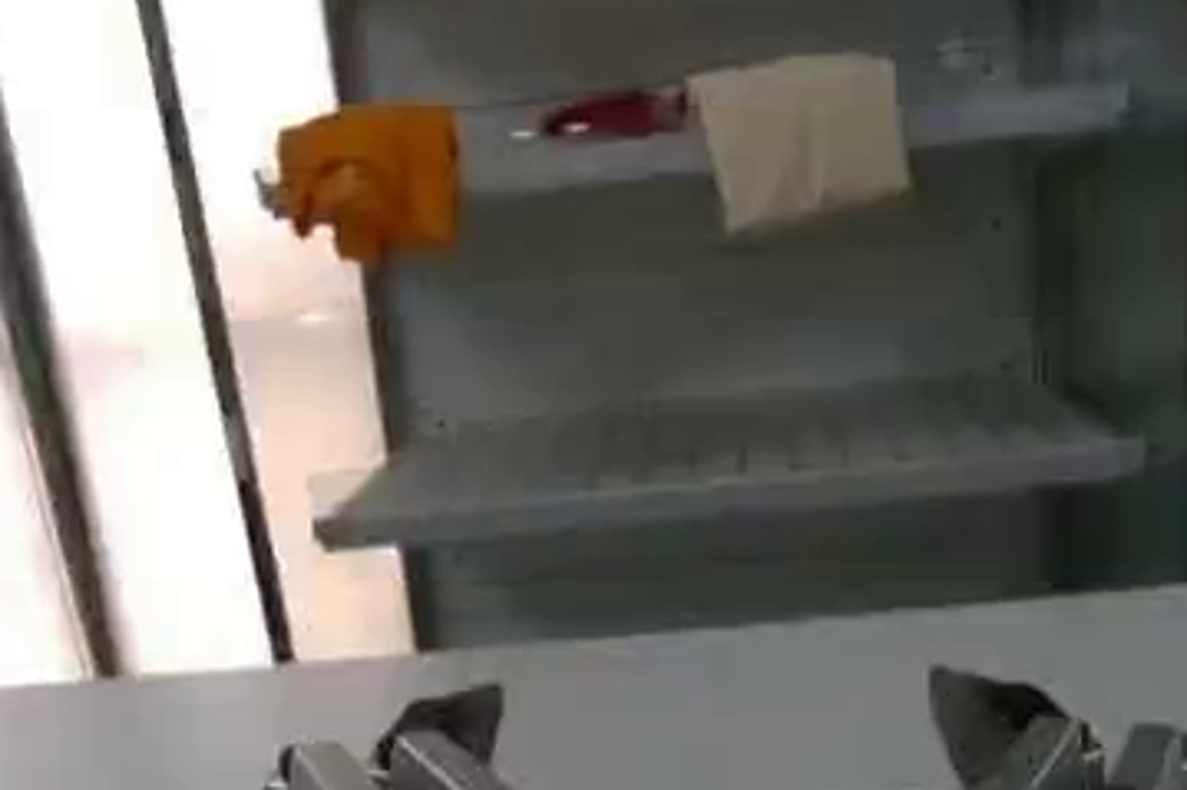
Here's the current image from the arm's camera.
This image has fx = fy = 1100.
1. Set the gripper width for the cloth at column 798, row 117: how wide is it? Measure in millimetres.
~190 mm
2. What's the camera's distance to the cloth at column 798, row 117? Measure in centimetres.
~109.2 cm
